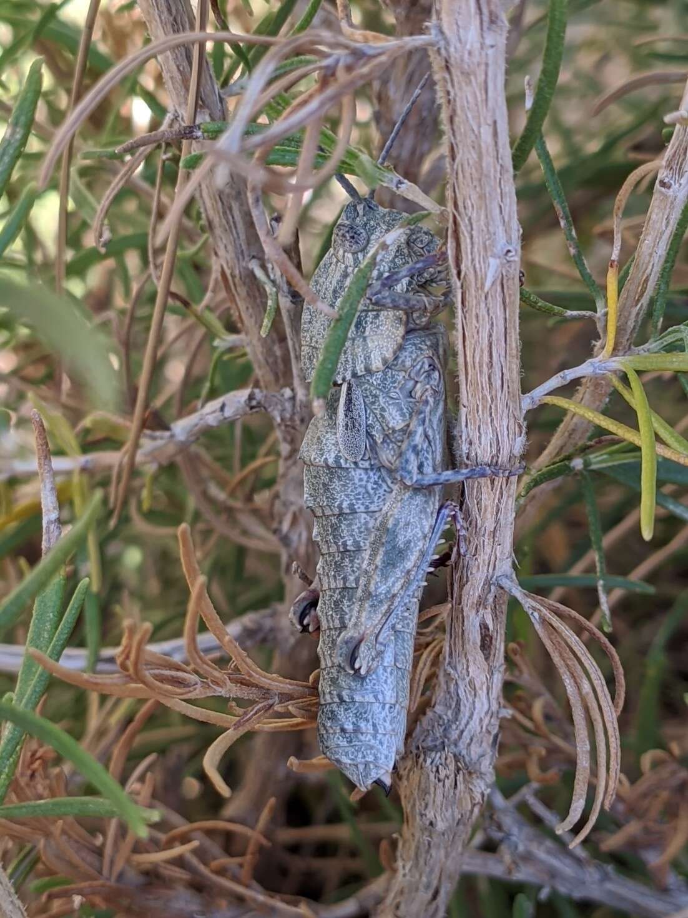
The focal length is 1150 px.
Determine the length of the green needle-like leaf at pixel column 646, row 456. -> 0.018 m.
How much length does the narrow green leaf at pixel column 348, row 319 have? -> 0.021 m.
